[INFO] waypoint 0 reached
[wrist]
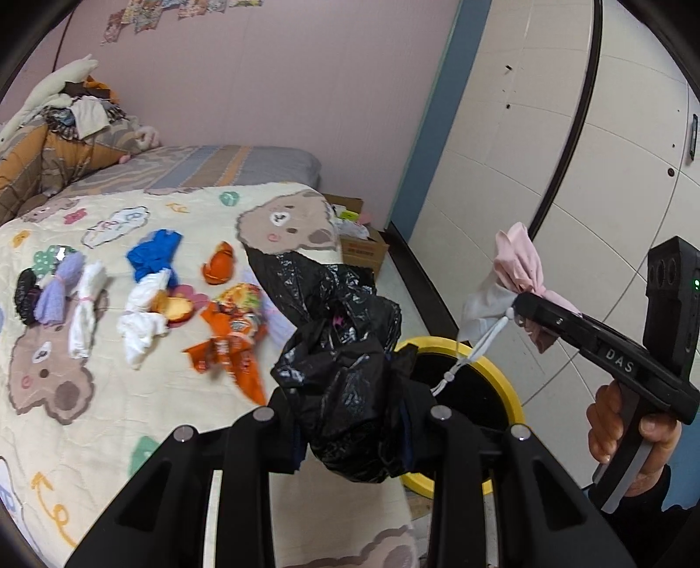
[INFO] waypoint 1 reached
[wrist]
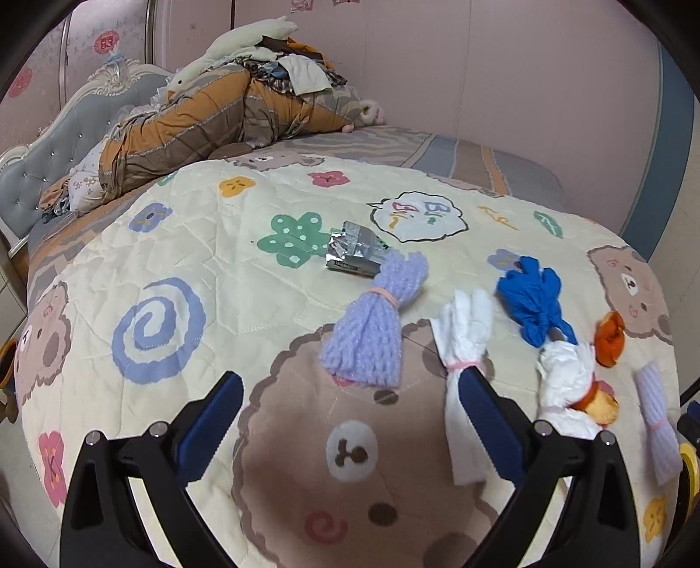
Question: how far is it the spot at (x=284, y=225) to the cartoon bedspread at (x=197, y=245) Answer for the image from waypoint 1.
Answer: about 4.5 inches

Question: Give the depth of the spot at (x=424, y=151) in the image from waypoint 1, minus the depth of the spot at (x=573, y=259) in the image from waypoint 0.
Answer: 13.6 inches

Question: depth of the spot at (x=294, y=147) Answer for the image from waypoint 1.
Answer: about 36.0 inches

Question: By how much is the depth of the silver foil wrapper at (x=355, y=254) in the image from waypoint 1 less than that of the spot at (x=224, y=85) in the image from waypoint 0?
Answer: 32.5 inches

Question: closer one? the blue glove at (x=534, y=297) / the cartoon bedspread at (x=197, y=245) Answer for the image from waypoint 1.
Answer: the blue glove

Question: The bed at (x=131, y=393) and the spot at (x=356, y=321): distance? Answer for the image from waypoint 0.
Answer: about 9.6 inches

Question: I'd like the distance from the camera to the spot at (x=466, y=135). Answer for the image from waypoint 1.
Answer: about 48.1 inches

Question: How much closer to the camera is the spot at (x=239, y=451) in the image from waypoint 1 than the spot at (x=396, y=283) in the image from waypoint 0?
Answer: 57.3 inches

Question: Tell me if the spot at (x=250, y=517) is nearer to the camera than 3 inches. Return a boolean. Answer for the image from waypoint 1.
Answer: false

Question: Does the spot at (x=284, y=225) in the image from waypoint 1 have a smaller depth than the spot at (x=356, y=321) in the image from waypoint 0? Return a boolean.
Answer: false

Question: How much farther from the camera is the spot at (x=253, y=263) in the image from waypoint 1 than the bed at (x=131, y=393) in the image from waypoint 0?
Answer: 4.0 inches

